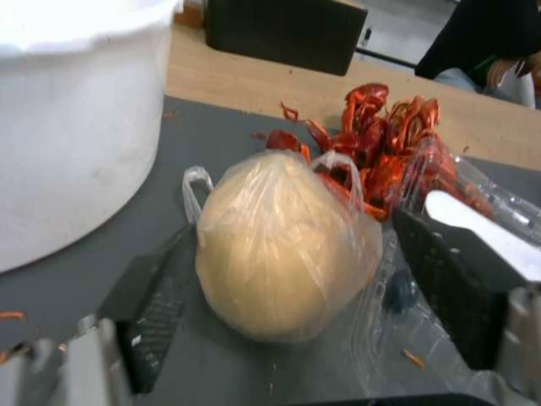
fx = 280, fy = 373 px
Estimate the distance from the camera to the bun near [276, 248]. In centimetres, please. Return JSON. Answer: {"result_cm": 10.8}
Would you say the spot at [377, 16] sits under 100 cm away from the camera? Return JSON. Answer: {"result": false}
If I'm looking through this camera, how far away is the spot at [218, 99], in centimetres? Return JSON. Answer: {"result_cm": 28.7}
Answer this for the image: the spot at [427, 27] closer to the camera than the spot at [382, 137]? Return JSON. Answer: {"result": false}
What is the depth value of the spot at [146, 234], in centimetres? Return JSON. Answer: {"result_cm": 16.1}
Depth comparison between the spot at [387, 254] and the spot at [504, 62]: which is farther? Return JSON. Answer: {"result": "spot at [504, 62]"}
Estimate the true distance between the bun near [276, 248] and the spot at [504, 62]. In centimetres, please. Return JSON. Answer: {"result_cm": 176.3}
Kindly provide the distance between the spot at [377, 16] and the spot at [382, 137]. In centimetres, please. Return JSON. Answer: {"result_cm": 262.0}
